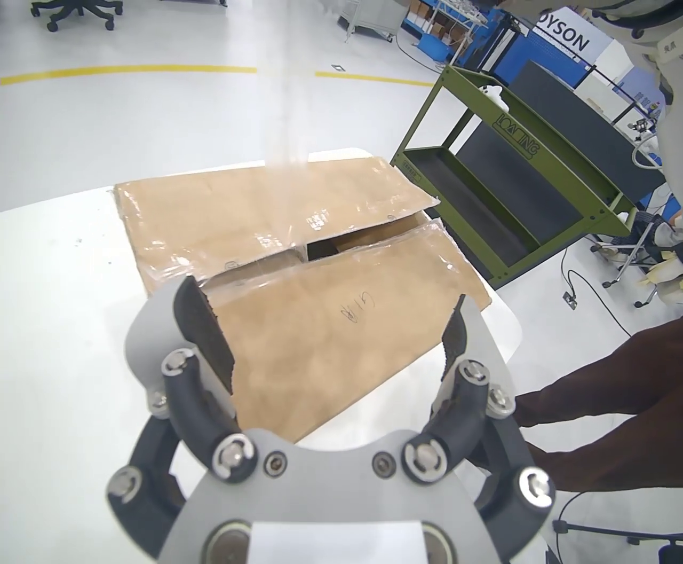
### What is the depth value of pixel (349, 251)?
Measured from the camera, pixel (349, 251) is 252 mm away.

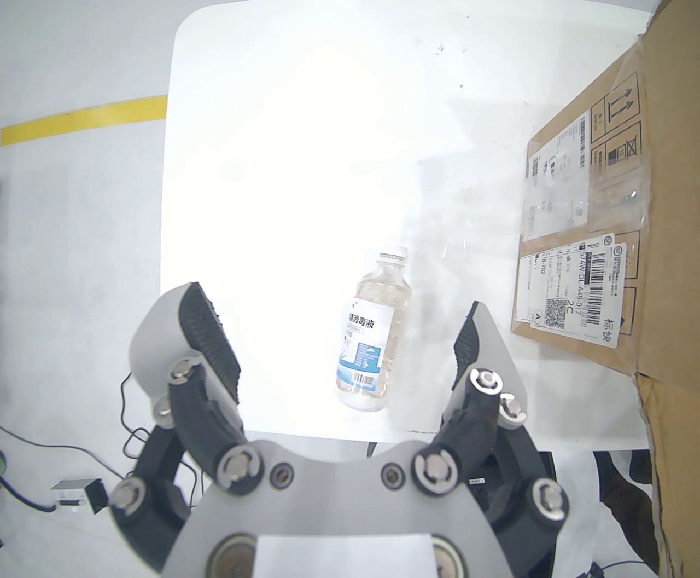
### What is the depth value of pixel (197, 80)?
Measured from the camera, pixel (197, 80) is 351 mm away.

